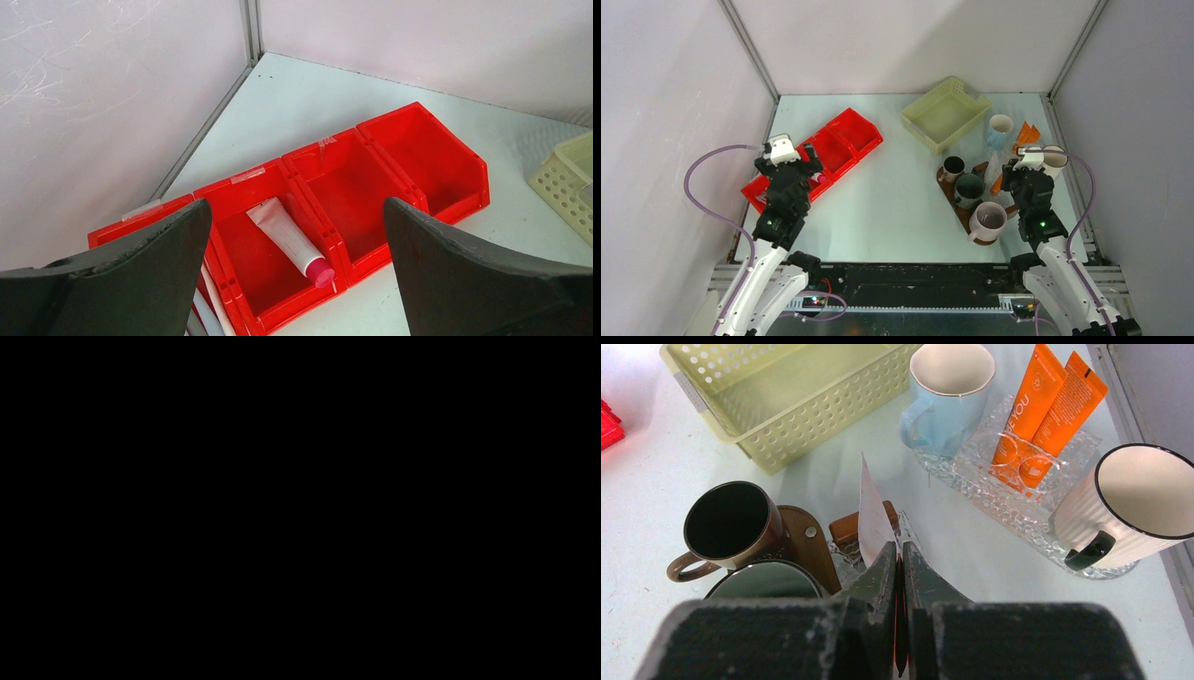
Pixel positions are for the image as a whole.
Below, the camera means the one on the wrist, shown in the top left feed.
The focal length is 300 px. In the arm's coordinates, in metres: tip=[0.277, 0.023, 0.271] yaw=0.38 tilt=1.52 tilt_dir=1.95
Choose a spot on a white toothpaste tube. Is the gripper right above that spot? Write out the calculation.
White toothpaste tube: at (290, 241)
Going straight down, the gripper lands at: (294, 310)
Gap right in the image ≈ -0.004 m
Gap up in the image ≈ 0.075 m
Image right, in the arm's axes = (cos(yaw), sin(yaw)) = (cos(0.38), sin(0.38)) = (0.929, 0.371)
Image up, in the arm's axes = (-sin(yaw), cos(yaw)) = (-0.371, 0.929)
Move = gap right · image right + gap up · image up = -0.004 · (0.929, 0.371) + 0.075 · (-0.371, 0.929) = (-0.032, 0.068) m
Goal = tip + move = (0.277, 0.023) + (-0.032, 0.068) = (0.245, 0.091) m
Distance to move = √((-0.032)² + 0.068²) = 0.075 m
Lined up (within 0.02 m)? 0.075 ≥ 0.02, so no
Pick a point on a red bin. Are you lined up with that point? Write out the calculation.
Red bin: at (419, 150)
Going straight down, the gripper lands at: (294, 310)
Gap right in the image ≈ 0.204 m
Gap up in the image ≈ 0.244 m
Image right, in the arm's axes = (cos(yaw), sin(yaw)) = (cos(0.38), sin(0.38)) = (0.929, 0.371)
Image up, in the arm's axes = (-sin(yaw), cos(yaw)) = (-0.371, 0.929)
Move = gap right · image right + gap up · image up = 0.204 · (0.929, 0.371) + 0.244 · (-0.371, 0.929) = (0.099, 0.302) m
Goal = tip + move = (0.277, 0.023) + (0.099, 0.302) = (0.376, 0.325) m
Distance to move = √(0.099² + 0.302²) = 0.318 m
Lined up (within 0.02 m)? 0.318 ≥ 0.02, so no
